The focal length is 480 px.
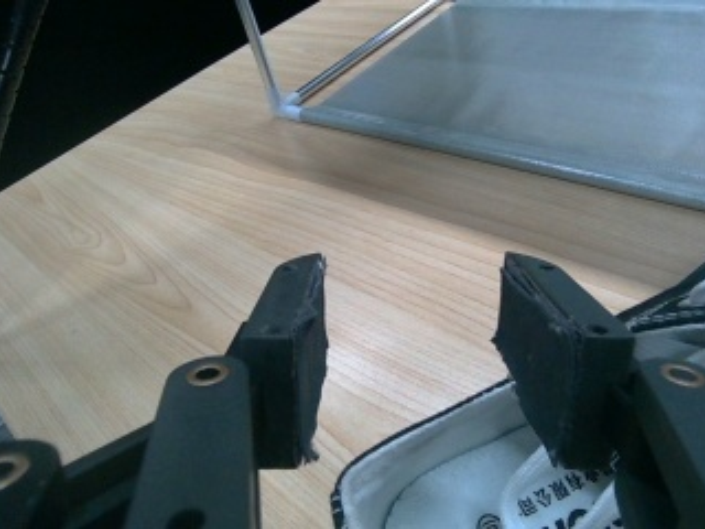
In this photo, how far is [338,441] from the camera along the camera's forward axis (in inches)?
7.68

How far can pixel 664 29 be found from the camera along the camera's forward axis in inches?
13.90

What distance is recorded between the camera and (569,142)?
28.9 cm

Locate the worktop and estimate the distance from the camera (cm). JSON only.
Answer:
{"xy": [179, 221], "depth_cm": 33.8}

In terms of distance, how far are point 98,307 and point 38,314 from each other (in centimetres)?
4.4

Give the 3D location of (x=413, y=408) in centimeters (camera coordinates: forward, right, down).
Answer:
(19.7, 2.5, 6.0)

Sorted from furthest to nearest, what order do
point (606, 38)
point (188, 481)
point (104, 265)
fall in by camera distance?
1. point (606, 38)
2. point (104, 265)
3. point (188, 481)

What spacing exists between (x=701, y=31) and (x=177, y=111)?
451 mm

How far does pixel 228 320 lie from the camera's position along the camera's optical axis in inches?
10.21

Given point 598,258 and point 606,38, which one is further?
point 606,38

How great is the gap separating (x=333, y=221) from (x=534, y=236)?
11.8 centimetres

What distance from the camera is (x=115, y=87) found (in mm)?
655

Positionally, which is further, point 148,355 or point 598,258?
point 148,355

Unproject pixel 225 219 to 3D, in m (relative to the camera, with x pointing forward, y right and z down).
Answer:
(0.326, -0.085, -0.030)

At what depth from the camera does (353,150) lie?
0.347 m

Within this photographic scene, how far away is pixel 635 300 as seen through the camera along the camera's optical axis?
0.671 ft

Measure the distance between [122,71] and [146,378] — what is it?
553 millimetres

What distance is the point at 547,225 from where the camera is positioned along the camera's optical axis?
0.249 meters
